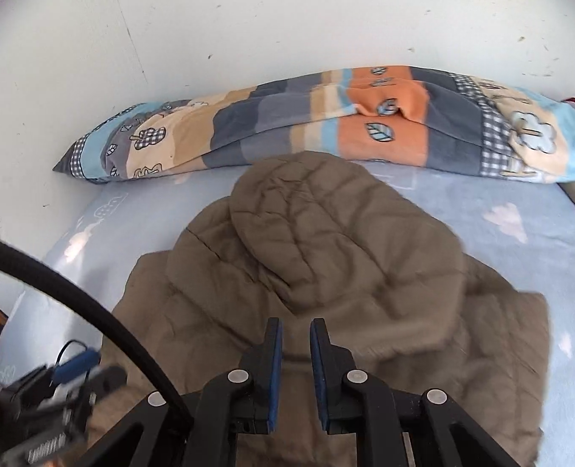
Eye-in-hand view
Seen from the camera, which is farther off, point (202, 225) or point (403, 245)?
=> point (202, 225)
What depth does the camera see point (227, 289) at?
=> roughly 22.8 cm
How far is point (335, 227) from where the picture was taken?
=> roughly 23.0 cm
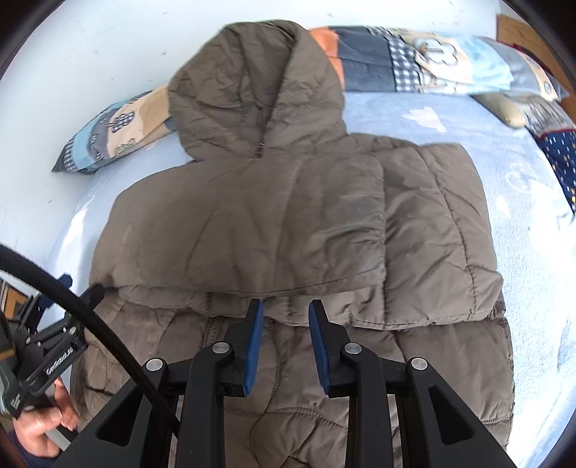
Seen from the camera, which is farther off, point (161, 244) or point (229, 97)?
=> point (229, 97)
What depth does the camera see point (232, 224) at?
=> roughly 17.0 cm
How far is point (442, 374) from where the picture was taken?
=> roughly 10.2 cm
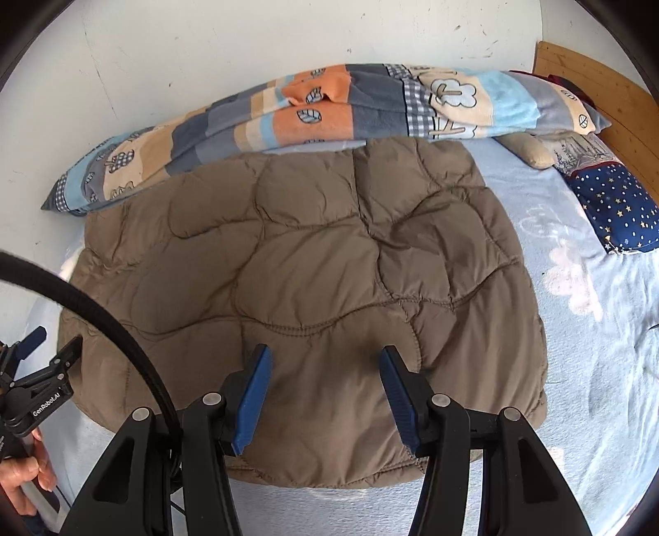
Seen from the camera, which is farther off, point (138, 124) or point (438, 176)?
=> point (138, 124)
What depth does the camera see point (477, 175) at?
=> roughly 19.7 cm
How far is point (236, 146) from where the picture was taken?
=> roughly 49.7 cm
